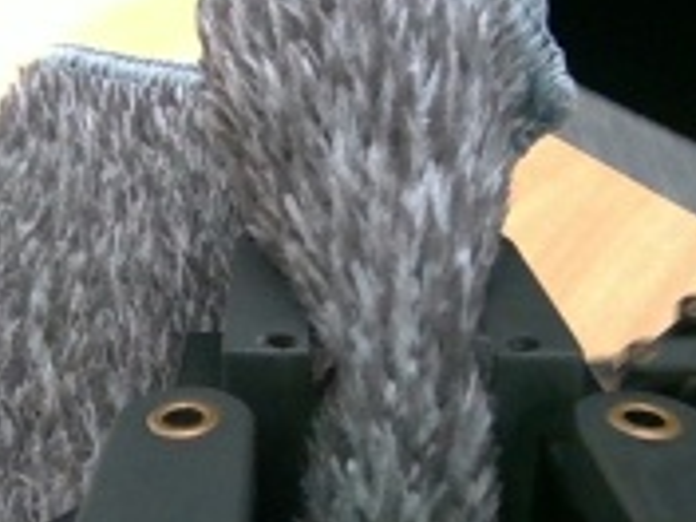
distance the surface at (500, 413) to the surface at (334, 148)	3.4 centimeters
the surface at (286, 9) camera range	10.2 centimeters
the surface at (531, 255) rearward offset from the surface at (302, 318)	27.9 centimeters
estimated depth of the surface at (247, 77)	10.2 centimeters
dist the surface at (302, 318) to the surface at (286, 9)	3.7 centimeters
the surface at (531, 255) / the surface at (247, 77) distance	28.4 centimeters
camera depth of the surface at (666, 421)	7.8 centimeters
the surface at (500, 413) depth from viewpoint	8.6 centimeters
